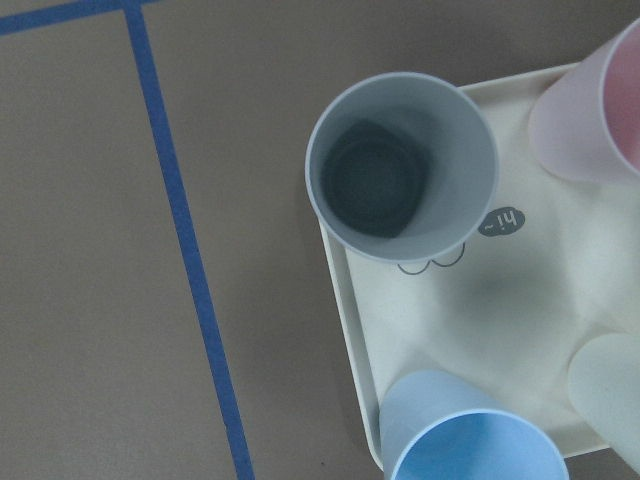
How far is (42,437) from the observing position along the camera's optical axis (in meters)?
0.268

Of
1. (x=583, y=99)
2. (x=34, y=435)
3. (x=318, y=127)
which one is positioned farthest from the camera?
(x=34, y=435)

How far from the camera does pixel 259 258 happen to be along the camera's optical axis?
266mm

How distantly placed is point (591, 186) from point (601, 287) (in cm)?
6.0

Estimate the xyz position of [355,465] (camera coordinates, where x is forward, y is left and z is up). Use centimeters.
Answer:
(27.3, -2.1, -13.1)

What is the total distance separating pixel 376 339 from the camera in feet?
0.883

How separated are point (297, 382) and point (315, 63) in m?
0.183

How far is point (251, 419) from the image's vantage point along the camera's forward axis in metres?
0.271

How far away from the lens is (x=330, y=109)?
0.606ft

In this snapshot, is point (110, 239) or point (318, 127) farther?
point (110, 239)

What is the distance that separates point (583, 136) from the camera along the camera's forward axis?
210 mm

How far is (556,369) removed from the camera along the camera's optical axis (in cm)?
27.4

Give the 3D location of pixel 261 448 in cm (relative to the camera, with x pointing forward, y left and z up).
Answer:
(27.2, 3.5, -12.1)

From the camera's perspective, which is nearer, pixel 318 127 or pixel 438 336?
pixel 318 127

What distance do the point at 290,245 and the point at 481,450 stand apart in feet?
0.490

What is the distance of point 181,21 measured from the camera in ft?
0.850

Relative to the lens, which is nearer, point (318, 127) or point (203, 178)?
point (318, 127)

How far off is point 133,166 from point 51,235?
6.1 cm

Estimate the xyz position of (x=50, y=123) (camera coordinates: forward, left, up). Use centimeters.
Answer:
(25.9, 15.1, 6.7)

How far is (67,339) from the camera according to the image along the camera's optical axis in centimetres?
26.5

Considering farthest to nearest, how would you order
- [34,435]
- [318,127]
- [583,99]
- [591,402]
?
[34,435]
[591,402]
[583,99]
[318,127]

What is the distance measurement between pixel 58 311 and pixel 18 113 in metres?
0.113

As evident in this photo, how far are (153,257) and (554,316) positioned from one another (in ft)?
0.771
